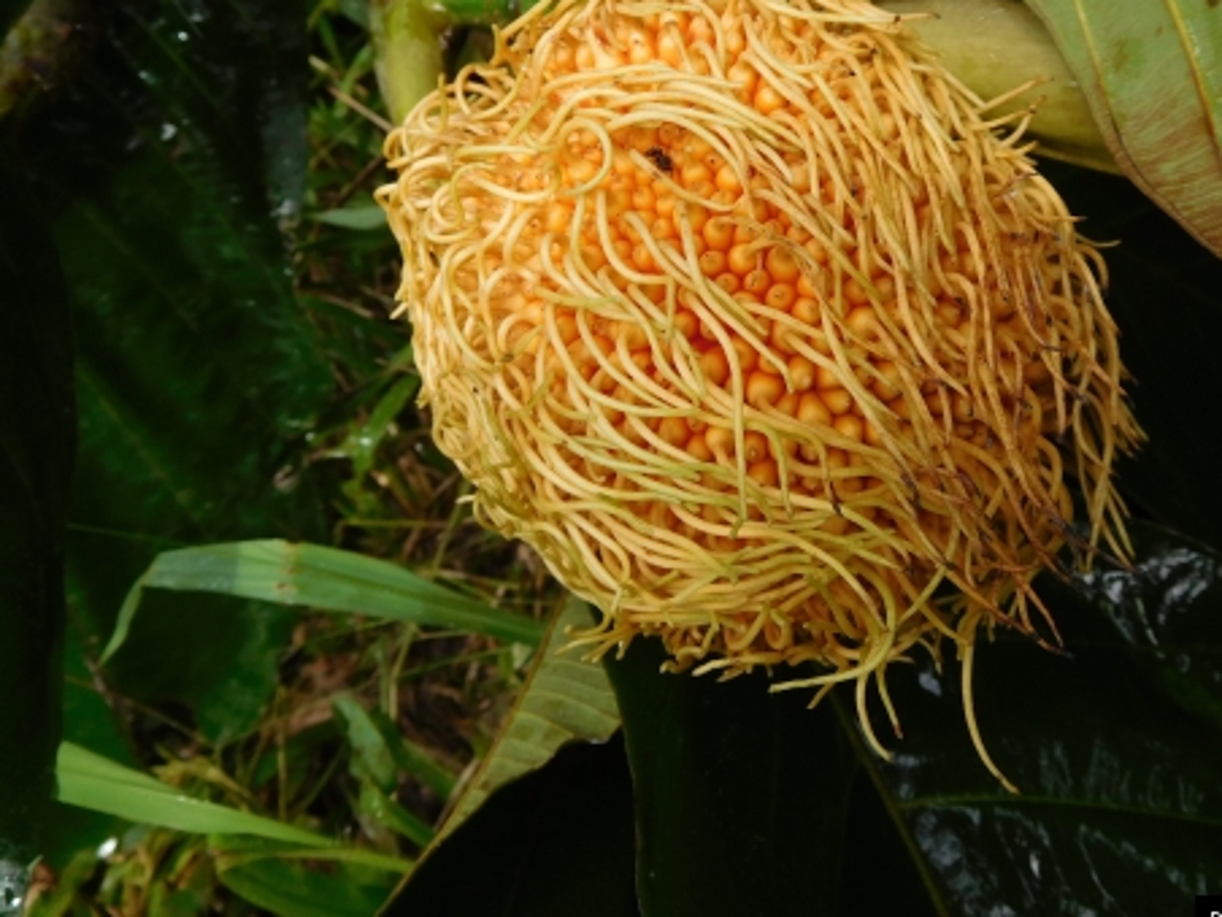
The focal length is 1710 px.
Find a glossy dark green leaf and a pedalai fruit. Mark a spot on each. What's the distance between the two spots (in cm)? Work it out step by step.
Glossy dark green leaf: at (185, 301), depth: about 30.4 cm
Pedalai fruit: at (758, 323), depth: about 21.3 cm
Offset across the image: about 10.1 cm
Depth offset = 30.4 - 21.3 = 9.1 cm
Straight-line distance = sqrt(offset across the image^2 + depth offset^2) = sqrt(10.1^2 + 9.1^2) = 13.6 cm
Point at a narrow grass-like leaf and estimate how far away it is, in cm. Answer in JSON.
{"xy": [320, 585], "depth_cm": 27.8}
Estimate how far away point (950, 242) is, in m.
0.22
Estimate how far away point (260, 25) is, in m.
0.33
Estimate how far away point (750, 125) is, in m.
0.21
